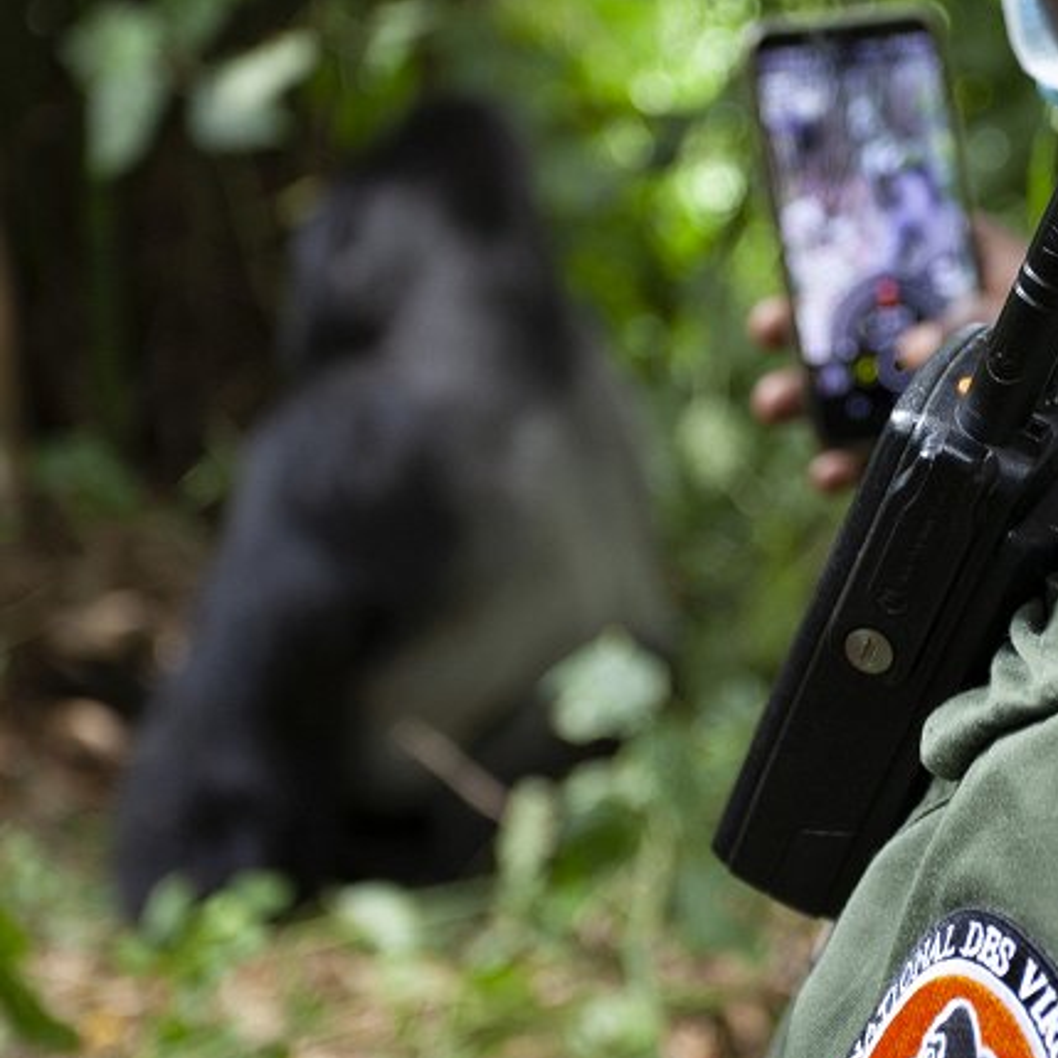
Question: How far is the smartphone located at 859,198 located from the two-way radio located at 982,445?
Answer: 34.0 cm

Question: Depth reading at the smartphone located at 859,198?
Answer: 103.1 cm

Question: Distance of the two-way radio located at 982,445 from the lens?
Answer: 70.1 cm

